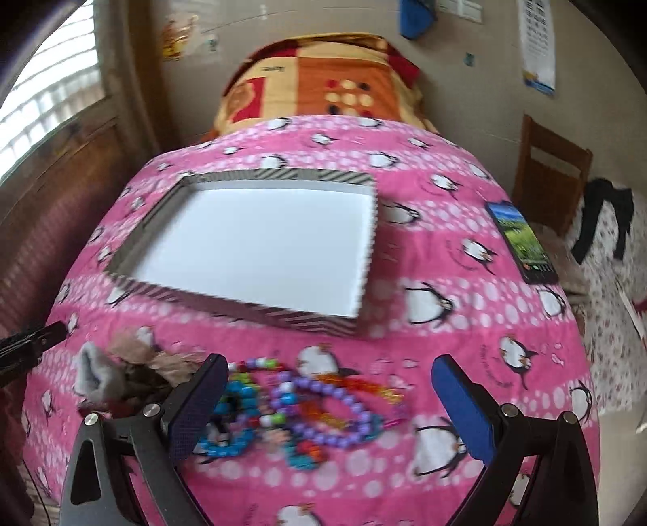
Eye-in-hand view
Does the camera see the spot at (361,160) from a shorter distance than the spot at (205,131)?
A) Yes
B) No
Answer:
A
If I'm looking through this camera, how far away is the spot at (489,227)?
A) 53.5 cm
B) 29.7 cm
Answer:
B
Report the depth value at the spot at (337,177).
A) 246.5 cm
B) 32.7 cm
C) 125.7 cm
D) 64.1 cm
Answer:
B
Compare the depth of the spot at (512,133) and the spot at (389,243); which is closer to the camera?
A) the spot at (512,133)
B) the spot at (389,243)
Answer:
B
Depth reading at the spot at (338,460)?
A) 53.5 cm
B) 28.5 cm
C) 15.2 cm
D) 100.4 cm
Answer:
C
